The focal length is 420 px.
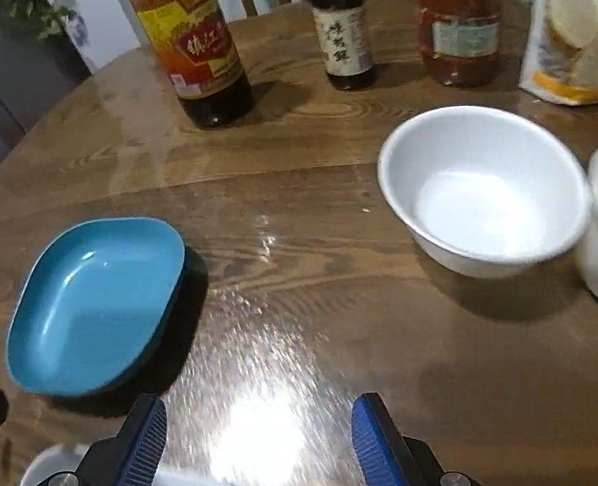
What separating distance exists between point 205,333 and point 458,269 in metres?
0.145

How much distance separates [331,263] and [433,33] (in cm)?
21.1

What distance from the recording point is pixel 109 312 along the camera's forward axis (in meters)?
0.254

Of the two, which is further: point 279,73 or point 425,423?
point 279,73

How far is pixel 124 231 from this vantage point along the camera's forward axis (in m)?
0.274

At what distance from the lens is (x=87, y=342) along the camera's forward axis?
24.3cm

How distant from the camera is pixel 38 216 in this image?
1.141ft

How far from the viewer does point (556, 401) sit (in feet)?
0.562

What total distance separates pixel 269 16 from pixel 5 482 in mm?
571

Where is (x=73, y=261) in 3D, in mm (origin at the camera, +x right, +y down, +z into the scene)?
(-165, 10, 276)

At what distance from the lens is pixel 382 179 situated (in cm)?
21.2

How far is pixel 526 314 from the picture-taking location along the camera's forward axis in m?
0.203

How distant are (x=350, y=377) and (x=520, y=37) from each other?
410 millimetres

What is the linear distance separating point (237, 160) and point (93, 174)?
152mm

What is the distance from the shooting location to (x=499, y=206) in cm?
24.0

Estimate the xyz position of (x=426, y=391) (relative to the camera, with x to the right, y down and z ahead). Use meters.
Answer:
(0.064, 0.071, 0.191)

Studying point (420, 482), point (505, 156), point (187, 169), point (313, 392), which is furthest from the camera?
point (187, 169)

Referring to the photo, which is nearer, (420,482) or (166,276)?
(420,482)

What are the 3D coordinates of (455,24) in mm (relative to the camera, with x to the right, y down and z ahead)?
(124, -173, 280)

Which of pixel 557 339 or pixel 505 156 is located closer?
pixel 557 339

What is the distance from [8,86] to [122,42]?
0.402 m

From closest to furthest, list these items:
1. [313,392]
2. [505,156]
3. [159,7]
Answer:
[313,392]
[505,156]
[159,7]

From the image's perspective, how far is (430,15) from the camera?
0.944 ft
